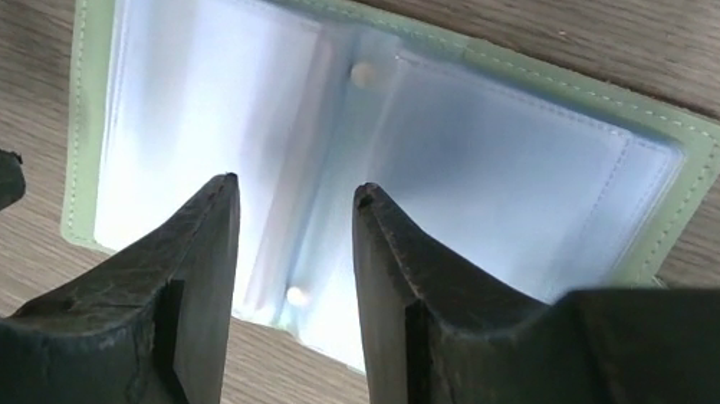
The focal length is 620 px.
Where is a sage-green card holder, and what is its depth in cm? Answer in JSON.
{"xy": [252, 76], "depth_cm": 15.9}
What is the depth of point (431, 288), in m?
0.08
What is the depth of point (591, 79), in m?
0.14
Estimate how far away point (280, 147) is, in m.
0.17
